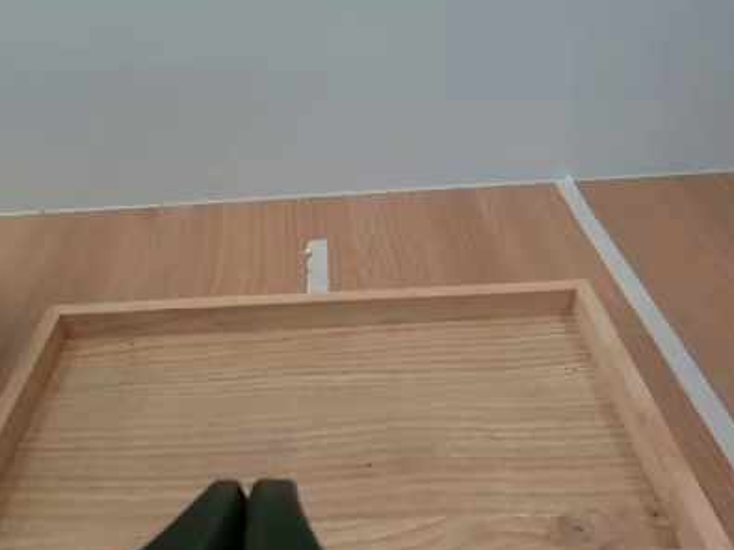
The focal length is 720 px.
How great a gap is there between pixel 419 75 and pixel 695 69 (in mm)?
168

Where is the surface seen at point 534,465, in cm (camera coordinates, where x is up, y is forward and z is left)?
(-7.2, 27.0, -6.3)

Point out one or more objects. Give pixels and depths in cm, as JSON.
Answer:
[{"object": "wooden tray", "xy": [625, 404], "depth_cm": 28.6}]

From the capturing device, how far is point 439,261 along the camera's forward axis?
41.2 cm

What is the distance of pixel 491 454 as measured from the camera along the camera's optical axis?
275 millimetres

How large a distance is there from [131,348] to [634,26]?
1.105ft

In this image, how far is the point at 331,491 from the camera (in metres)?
0.260

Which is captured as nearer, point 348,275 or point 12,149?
point 348,275

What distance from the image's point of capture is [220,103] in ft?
1.455

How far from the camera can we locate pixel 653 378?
32.3 centimetres

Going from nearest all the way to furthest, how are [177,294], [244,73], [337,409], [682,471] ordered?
1. [682,471]
2. [337,409]
3. [177,294]
4. [244,73]

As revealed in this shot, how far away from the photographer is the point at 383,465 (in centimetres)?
27.1

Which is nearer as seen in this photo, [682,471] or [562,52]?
[682,471]

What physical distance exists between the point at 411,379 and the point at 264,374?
0.065 meters

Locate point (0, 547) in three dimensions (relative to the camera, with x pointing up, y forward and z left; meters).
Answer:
(-0.096, 0.241, 0.129)

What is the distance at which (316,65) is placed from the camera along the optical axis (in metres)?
0.435

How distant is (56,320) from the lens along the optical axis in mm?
333

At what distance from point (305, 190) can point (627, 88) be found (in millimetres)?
210
